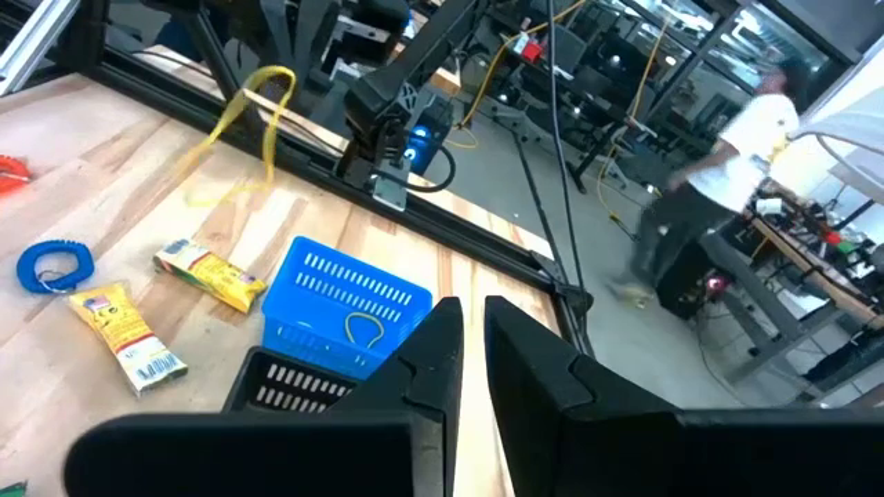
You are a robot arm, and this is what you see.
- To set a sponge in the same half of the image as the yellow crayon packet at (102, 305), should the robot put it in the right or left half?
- left
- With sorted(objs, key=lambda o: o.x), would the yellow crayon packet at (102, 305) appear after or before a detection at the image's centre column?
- before
